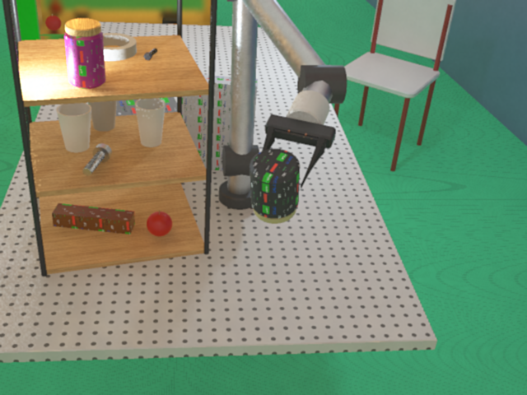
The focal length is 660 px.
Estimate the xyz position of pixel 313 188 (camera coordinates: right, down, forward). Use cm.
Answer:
(13.7, -2.4, 182.4)

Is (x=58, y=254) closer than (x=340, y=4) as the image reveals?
Yes

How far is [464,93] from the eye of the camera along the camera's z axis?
4.552m

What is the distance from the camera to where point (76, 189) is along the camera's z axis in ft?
4.451

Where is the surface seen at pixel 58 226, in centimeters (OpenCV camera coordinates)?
(-48.7, 6.9, 157.4)

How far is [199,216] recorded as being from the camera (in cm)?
167.3

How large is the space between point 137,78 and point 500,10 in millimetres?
3410

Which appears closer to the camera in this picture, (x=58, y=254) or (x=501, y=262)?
(x=58, y=254)

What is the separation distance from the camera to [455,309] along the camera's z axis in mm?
2672

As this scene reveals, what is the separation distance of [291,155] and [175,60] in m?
0.433

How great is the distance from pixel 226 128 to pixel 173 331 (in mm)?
657

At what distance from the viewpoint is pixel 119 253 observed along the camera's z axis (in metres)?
1.506

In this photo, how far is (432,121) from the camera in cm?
414.1

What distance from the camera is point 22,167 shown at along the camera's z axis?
5.938ft

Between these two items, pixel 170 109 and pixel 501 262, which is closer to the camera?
pixel 170 109

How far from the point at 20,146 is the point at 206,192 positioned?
2.380 metres

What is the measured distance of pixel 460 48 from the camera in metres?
4.626
